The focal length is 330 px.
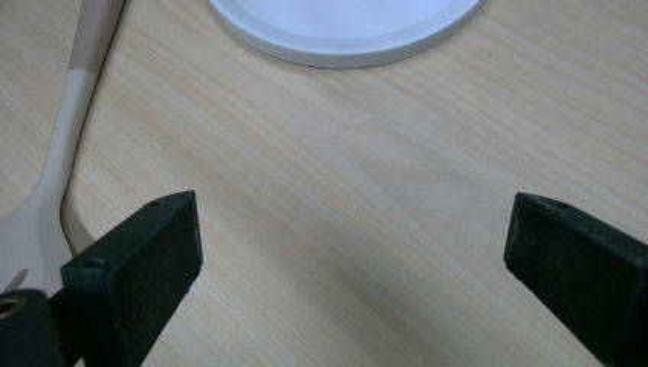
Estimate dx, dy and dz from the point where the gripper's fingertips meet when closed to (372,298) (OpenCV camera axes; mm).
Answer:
(15, 48, 49)

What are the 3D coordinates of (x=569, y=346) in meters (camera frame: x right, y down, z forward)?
(0.113, 0.074, 0.151)

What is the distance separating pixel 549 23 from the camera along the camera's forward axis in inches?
7.91

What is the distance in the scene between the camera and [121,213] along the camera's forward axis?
183 millimetres

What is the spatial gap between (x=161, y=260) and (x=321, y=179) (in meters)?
0.117

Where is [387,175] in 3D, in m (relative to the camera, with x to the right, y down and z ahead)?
(0.035, -0.005, 0.179)

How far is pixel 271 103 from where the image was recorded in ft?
0.646

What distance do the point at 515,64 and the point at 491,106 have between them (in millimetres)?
32

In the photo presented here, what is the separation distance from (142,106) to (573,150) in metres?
0.249

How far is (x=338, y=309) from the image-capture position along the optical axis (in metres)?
0.161

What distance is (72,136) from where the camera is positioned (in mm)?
195

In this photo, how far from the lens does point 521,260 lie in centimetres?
9.0

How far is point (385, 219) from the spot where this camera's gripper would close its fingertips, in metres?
0.065

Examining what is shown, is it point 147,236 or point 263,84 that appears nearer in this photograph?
point 147,236

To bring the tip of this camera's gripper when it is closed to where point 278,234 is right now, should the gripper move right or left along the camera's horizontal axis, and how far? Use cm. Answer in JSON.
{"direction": "left", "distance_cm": 3.2}

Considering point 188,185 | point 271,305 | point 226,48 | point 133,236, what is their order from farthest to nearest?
point 226,48 → point 188,185 → point 271,305 → point 133,236

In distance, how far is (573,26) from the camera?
199 millimetres

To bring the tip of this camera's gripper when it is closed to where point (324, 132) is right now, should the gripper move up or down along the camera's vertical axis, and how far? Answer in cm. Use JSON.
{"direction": "up", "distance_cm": 3.8}

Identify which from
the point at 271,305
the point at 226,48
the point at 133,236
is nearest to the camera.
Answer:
the point at 133,236

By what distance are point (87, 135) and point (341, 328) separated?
18.5cm

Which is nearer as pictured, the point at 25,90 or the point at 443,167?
the point at 443,167

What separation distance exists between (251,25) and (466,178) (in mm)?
155

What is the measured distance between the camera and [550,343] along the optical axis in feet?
0.497

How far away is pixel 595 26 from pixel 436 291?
186mm

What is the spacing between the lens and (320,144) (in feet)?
0.614

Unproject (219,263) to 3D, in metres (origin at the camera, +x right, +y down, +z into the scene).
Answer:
(-0.053, 0.041, 0.171)

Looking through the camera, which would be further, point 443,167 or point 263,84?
point 263,84
